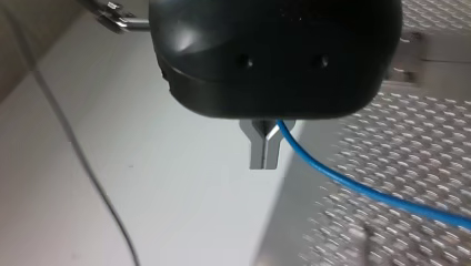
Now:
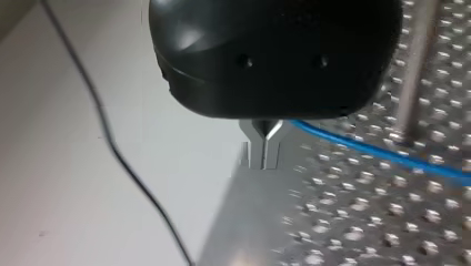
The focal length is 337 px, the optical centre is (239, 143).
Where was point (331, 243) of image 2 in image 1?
out of view
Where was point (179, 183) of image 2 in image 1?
out of view
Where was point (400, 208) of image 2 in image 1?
out of view
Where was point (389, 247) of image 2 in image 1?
out of view
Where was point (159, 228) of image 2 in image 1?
out of view
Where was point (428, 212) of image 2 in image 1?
out of view
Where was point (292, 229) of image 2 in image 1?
out of view
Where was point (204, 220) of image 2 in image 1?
out of view
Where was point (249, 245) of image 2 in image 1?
out of view
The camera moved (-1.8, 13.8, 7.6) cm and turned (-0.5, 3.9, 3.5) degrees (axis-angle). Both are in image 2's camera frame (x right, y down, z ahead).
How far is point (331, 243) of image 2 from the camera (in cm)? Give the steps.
In image 1: out of view, so can't triangulate
Estimated depth: about 20.8 cm
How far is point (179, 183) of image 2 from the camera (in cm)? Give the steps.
In image 1: out of view, so can't triangulate
Estimated depth: about 27.0 cm
